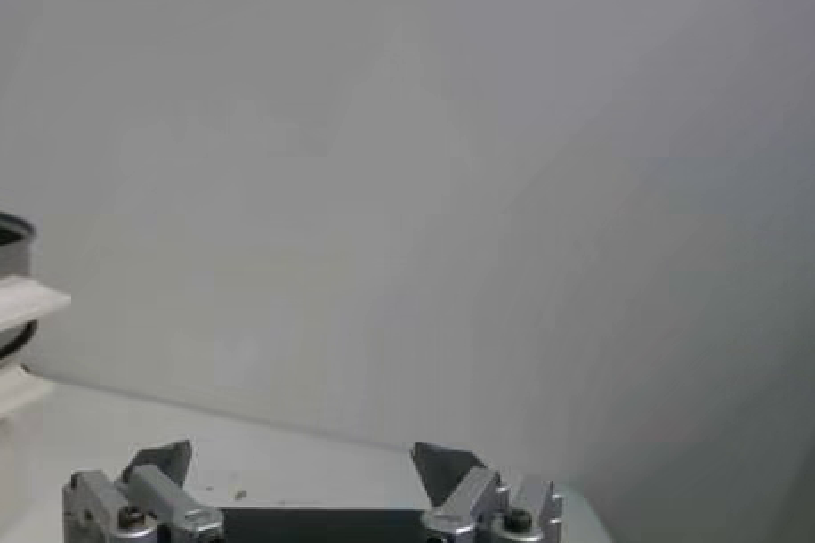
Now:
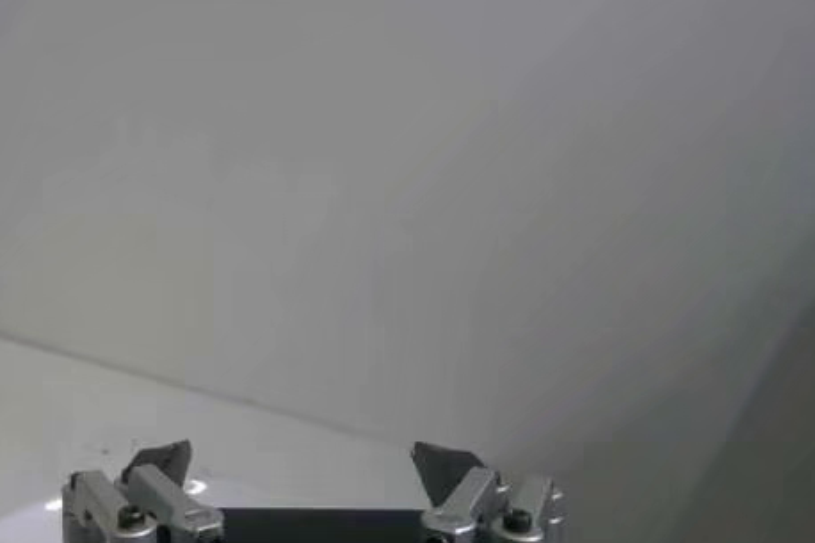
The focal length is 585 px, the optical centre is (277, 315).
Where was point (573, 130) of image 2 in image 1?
[623, 157]
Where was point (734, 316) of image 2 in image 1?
[805, 319]
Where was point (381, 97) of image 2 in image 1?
[437, 142]
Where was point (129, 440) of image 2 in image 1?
[227, 476]
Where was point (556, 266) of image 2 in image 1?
[618, 285]
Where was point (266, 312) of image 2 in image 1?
[341, 348]
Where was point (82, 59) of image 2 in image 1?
[160, 133]
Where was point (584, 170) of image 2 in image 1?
[638, 192]
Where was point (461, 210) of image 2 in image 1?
[522, 240]
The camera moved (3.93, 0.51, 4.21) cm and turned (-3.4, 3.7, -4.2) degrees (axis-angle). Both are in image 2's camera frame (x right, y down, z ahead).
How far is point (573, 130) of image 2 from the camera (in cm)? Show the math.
Same point in image 1: (623, 157)
Lens distortion: small
With the camera's turn undone = (623, 157) rotated by (3.4, -3.7, 4.2) degrees = (590, 150)
Shift in y = 150 − 130 = 20 px
Pixels from centre = 150 − 315 = -165 px
Depth = (focal length × move down − pixels from centre × move ahead) / shift = (585 × 0.51 − (-165) × 4.21) / 20 = (298.35 − (-694.65)) / 20 = 993 / 20 = 49.6 cm
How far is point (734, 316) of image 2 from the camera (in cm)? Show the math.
Same point in image 1: (805, 319)
Lens distortion: small
With the camera's turn undone = (805, 319) rotated by (3.4, -3.7, 4.2) degrees = (740, 320)
Shift in x = 740 − 734 = 6 px, too small to triangulate
Depth ≈ 52.4 cm
